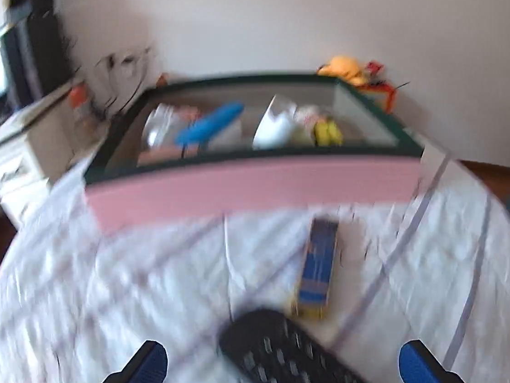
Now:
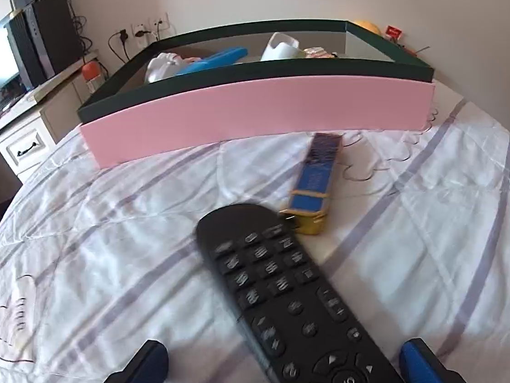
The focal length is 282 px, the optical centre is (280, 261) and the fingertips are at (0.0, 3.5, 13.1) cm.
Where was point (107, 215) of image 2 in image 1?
[122, 291]
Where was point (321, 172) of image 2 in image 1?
[322, 264]
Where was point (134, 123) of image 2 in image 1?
[141, 195]
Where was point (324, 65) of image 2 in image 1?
[322, 155]
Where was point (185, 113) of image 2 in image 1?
[190, 190]
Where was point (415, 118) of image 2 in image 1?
[402, 192]
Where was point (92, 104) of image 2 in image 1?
[95, 166]
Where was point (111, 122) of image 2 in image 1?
[119, 194]
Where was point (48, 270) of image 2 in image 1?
[66, 341]
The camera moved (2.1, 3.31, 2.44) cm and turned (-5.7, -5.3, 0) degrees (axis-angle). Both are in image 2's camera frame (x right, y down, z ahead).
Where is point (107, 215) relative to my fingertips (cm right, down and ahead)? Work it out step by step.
Match in image 1: (122, 291)
Lens distortion: too large to triangulate
Estimated depth ≈ 16.0 cm
Right of the camera ≈ -11.5 cm
Down from the camera ≈ -3.1 cm
Offset = (right, down, depth) - fingertips = (-11.5, -3.1, 16.0) - (0.0, 3.5, 13.1) = (-11.5, -6.6, 2.9) cm
If I closed now, would that point be between the fingertips? no
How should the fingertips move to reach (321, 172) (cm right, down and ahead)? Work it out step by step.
Match in image 1: (322, 264)
Lens distortion: small
Without the rotation = (322, 264) rotated by (5.7, 5.3, 0) degrees = (349, 236)
Parallax in y = 236 - 172 = 64 px
Pixels from centre = 236 - 261 = -25 px
Depth = (focal length * move down - pixels from centre * move ahead) / parallax = (282 * 3.31 - (-25) * 2.44) / 64 = (933.42 - (-61)) / 64 = 994.42 / 64 = 15.5 cm
Right of the camera ≈ 2.3 cm
Down from the camera ≈ -5.1 cm
Offset = (right, down, depth) - fingertips = (2.3, -5.1, 15.5) - (0.0, 3.5, 13.1) = (2.3, -8.6, 2.4) cm
If I closed now, would that point be between the fingertips? no
